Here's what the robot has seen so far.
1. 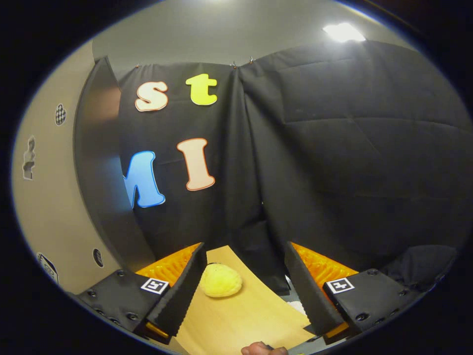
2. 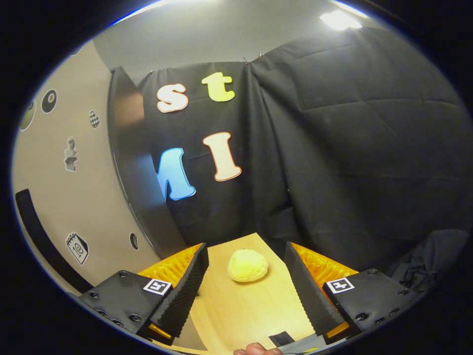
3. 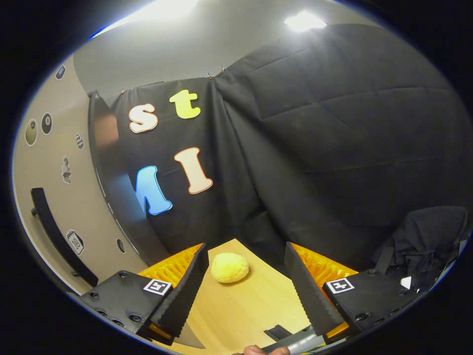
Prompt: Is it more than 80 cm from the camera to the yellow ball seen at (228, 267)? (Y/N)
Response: N

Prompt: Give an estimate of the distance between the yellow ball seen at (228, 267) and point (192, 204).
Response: about 51.0 cm

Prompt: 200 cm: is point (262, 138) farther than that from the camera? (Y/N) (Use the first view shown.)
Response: N

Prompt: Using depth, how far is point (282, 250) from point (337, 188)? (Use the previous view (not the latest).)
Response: about 61.6 cm

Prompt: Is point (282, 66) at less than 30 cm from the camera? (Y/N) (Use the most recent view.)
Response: N

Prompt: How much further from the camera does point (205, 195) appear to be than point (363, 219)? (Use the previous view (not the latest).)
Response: about 35.6 cm

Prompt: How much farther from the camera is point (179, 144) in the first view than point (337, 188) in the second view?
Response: 17.5 cm

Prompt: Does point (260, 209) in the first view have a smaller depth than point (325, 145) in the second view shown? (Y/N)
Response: N

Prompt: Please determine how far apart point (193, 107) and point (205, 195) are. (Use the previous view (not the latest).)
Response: about 59.9 cm

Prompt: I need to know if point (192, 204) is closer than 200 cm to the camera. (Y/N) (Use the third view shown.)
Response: Y

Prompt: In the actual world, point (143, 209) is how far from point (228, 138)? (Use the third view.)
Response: about 73.4 cm

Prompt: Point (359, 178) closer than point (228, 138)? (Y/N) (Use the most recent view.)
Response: Y

